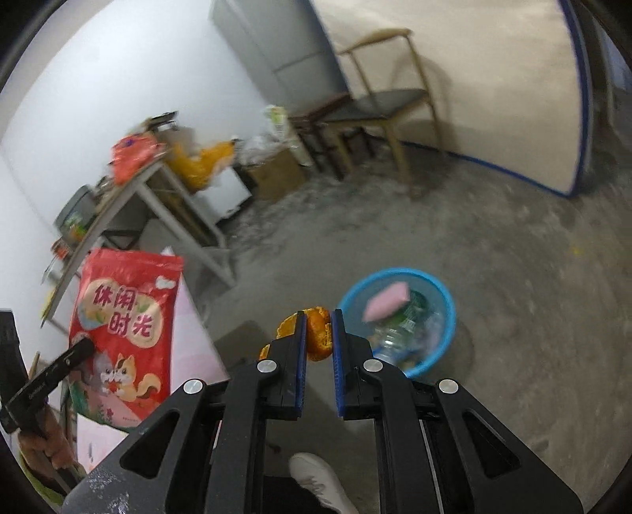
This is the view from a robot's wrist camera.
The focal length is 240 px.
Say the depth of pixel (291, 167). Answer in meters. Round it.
Pixel (291, 167) sits about 1.42 m away.

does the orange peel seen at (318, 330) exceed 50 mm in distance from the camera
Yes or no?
yes

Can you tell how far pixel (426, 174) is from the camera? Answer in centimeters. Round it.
Around 104 cm.

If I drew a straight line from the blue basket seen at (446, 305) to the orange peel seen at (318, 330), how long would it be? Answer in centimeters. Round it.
I get 39 cm.

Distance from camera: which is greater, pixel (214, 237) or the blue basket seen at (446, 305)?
That would be pixel (214, 237).

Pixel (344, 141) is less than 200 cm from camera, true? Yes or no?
yes

